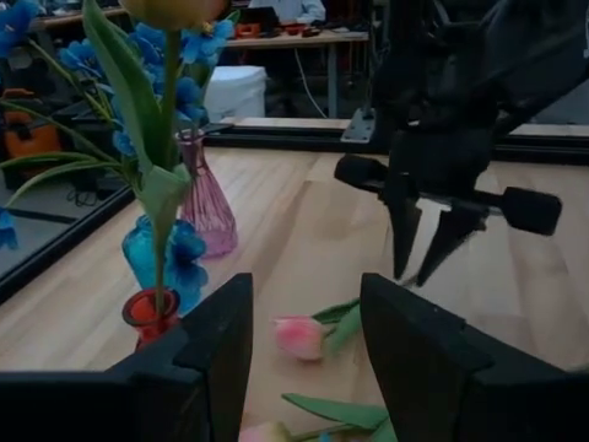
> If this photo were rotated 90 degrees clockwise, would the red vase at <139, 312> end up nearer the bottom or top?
top
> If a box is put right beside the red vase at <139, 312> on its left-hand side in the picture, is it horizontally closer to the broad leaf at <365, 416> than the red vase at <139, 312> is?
no
